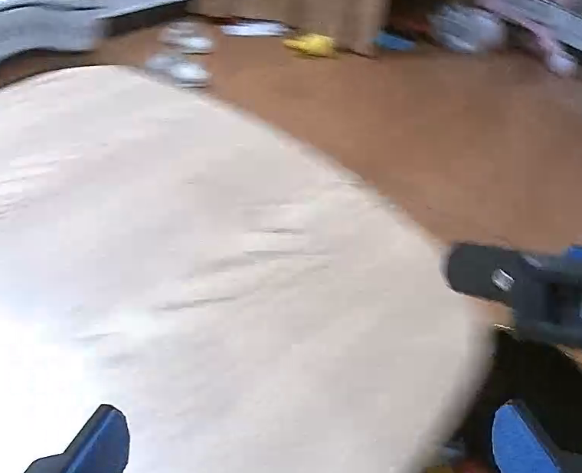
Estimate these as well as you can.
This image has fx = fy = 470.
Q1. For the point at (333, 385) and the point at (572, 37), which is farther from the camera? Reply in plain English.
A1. That's the point at (572, 37).

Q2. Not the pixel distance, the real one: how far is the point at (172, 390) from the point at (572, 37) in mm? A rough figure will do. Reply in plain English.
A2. About 3232 mm apart.

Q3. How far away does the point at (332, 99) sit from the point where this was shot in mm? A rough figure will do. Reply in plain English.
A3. 1476 mm or so.

